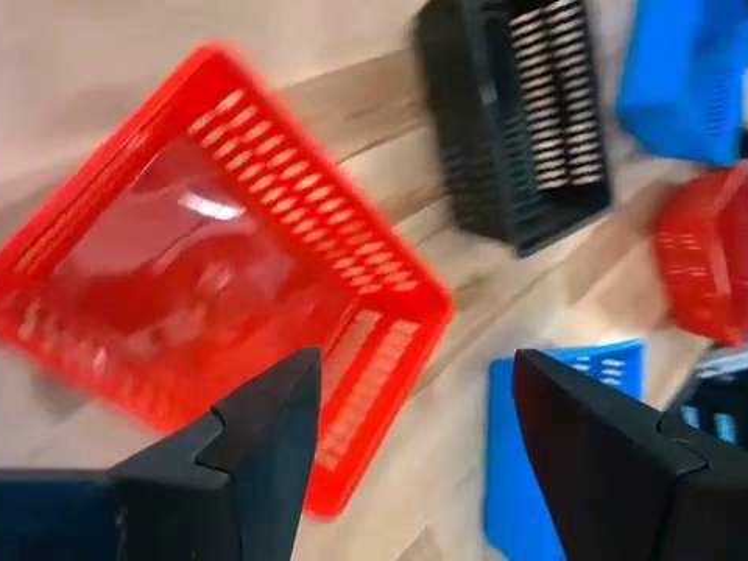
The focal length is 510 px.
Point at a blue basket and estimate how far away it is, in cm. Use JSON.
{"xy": [521, 530], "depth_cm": 32.7}
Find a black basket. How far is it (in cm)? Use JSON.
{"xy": [507, 59], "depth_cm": 34.3}
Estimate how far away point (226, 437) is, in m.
0.07
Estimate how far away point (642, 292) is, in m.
0.49
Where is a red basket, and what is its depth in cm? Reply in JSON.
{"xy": [708, 243], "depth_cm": 45.2}
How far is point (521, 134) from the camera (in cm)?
35.6
